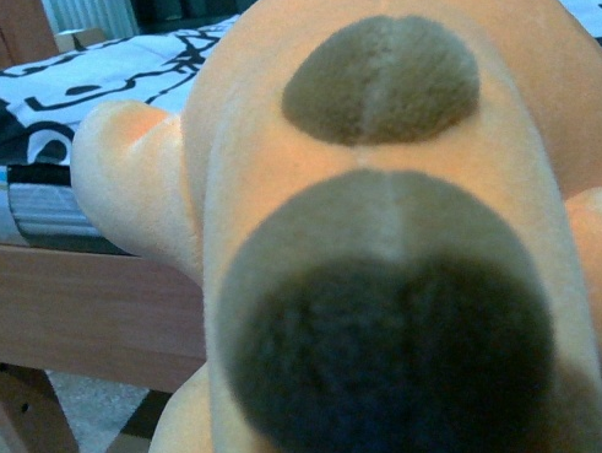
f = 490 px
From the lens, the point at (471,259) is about 4 inches away.
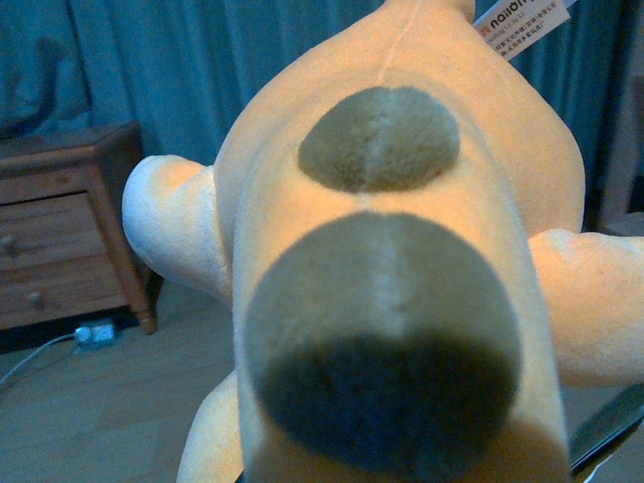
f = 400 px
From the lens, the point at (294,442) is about 2 inches away.
